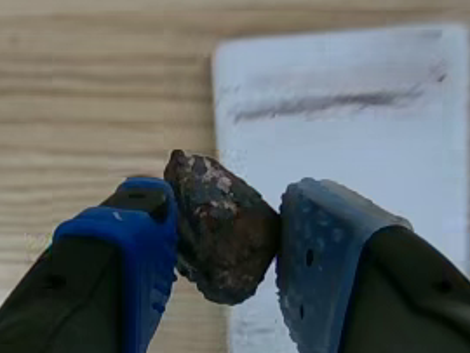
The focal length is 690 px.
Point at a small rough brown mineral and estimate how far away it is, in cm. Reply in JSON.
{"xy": [227, 226], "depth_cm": 13.1}
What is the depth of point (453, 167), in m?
0.163
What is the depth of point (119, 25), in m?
0.184
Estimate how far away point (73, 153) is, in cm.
19.3
